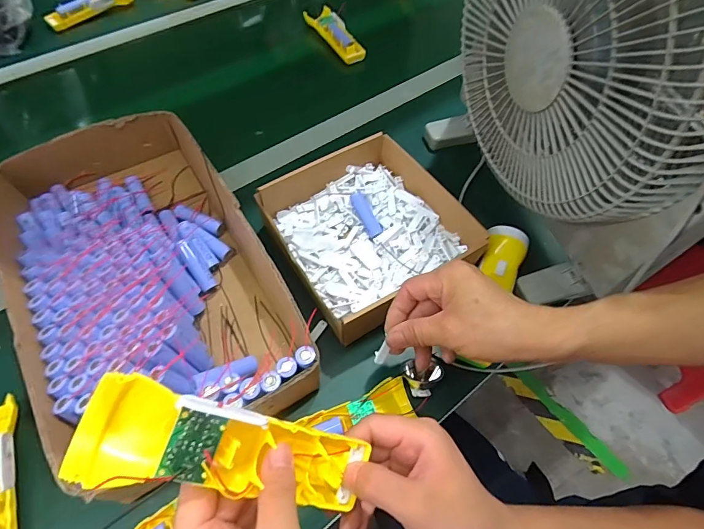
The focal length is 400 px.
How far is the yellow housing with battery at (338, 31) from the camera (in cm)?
75.7
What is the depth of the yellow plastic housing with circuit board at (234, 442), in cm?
22.7
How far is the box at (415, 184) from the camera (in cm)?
49.5
